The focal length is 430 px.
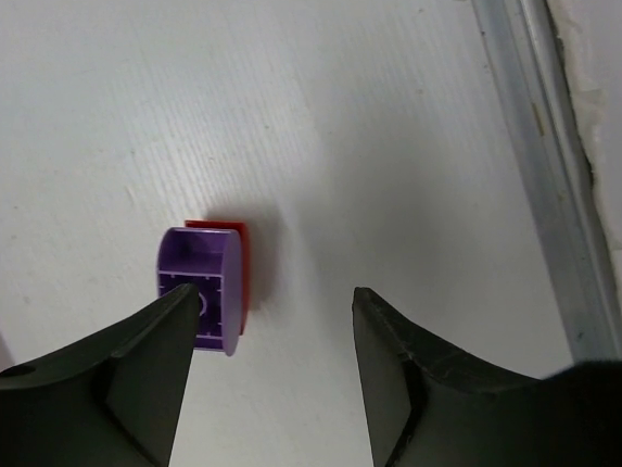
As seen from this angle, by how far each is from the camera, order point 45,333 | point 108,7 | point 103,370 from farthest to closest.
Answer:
point 45,333, point 108,7, point 103,370

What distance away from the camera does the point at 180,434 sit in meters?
0.274

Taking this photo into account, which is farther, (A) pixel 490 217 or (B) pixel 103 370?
(A) pixel 490 217

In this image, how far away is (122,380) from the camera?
8.2cm

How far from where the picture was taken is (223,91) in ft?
0.765

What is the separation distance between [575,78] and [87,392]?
9.86 inches

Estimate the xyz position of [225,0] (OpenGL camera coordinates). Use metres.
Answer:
(-0.045, 0.123, -0.225)

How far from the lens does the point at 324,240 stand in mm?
245

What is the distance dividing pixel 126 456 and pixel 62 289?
21.3 centimetres

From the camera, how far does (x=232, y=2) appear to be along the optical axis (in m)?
0.225

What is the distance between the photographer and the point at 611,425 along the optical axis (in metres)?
0.035

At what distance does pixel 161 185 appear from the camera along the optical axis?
9.61 inches

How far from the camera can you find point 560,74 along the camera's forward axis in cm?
22.4

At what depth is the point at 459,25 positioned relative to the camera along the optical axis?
0.728 feet

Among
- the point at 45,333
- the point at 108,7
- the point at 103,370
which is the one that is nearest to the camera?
the point at 103,370

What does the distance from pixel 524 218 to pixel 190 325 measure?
19.0 centimetres

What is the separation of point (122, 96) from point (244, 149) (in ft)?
0.249

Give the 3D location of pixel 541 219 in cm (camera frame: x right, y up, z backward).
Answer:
(12.5, 0.7, -23.8)

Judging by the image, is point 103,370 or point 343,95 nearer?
point 103,370

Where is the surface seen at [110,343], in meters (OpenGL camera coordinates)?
(-0.044, -0.024, -0.089)

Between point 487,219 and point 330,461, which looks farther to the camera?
point 330,461

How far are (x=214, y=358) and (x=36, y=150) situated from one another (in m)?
0.165

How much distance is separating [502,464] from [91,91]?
0.260 metres
